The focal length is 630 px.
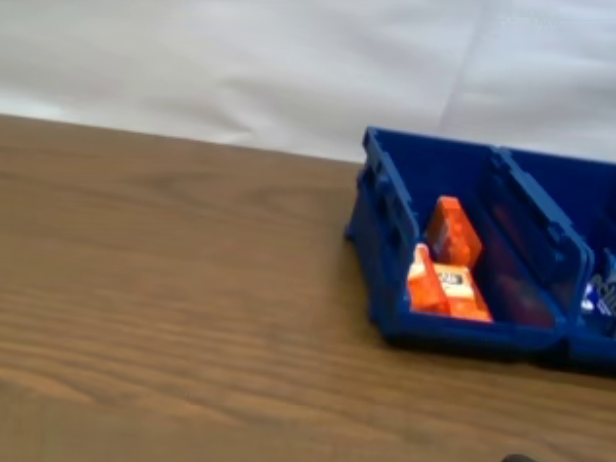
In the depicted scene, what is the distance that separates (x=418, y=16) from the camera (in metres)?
0.571

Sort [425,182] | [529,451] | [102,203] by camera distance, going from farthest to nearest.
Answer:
1. [425,182]
2. [102,203]
3. [529,451]

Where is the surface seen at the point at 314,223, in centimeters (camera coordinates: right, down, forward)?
(0.3, -0.6, 51.6)

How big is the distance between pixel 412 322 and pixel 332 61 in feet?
0.941

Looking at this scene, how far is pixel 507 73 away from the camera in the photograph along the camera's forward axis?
609mm

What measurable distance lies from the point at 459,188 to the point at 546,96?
0.168 metres

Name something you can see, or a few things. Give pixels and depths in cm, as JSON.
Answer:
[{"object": "orange boxes", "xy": [449, 268], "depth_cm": 45.1}]

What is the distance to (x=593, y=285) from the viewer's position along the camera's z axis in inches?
18.88

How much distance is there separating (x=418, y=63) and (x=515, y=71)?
0.086 meters

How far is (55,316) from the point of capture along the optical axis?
0.350 metres

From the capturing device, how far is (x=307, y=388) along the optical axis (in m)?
0.352

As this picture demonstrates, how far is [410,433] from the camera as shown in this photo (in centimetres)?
34.3

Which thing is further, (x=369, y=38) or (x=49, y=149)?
(x=369, y=38)

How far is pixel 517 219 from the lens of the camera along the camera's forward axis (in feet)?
1.480

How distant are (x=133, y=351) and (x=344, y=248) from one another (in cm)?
20.1

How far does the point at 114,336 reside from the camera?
0.349 metres

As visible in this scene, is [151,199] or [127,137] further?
[127,137]

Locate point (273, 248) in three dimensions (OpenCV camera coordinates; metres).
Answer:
(-0.027, 0.013, 0.470)
